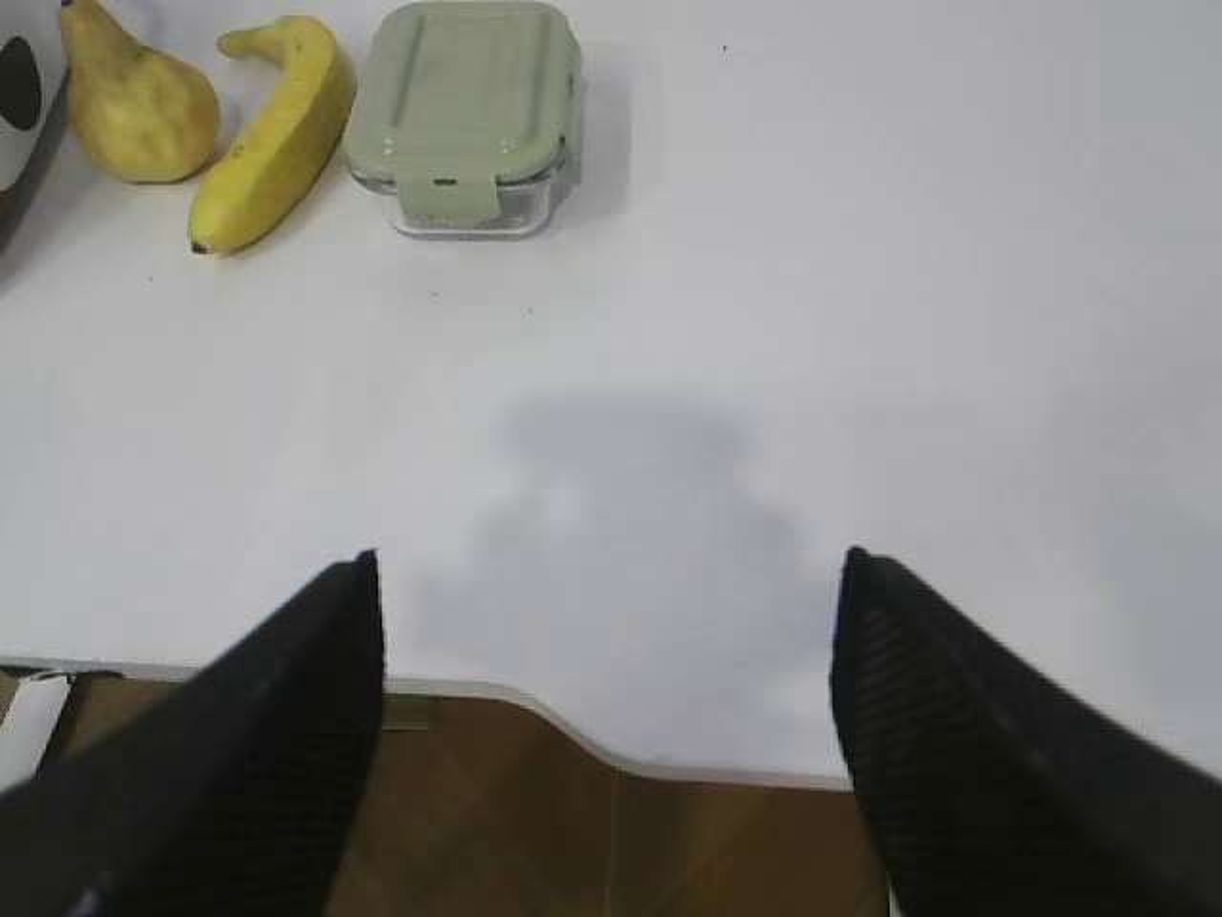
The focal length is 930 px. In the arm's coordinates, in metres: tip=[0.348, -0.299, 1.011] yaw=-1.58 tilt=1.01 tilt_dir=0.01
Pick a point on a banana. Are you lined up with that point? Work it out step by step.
Banana: at (273, 163)
Where the gripper would land, going straight down: (610, 879)
Offset right in the picture ≈ -0.162 m
Offset up in the picture ≈ 0.321 m
Picture right, in the arm's axes = (cos(yaw), sin(yaw)) = (cos(-1.58), sin(-1.58)) = (-0.009, -1.000)
Picture up, in the arm's axes = (-sin(yaw), cos(yaw)) = (1.000, -0.009)
Move = offset right * picture right + offset up * picture up = -0.162 * (-0.009, -1.000) + 0.321 * (1.000, -0.009) = (0.322, 0.159) m
Goal = tip + move = (0.348, -0.299) + (0.322, 0.159) = (0.670, -0.140) m
Distance to move = sqrt(0.322^2 + 0.159^2) = 0.359 m
Lined up (within 0.02 m)? 0.359 >= 0.02, so no
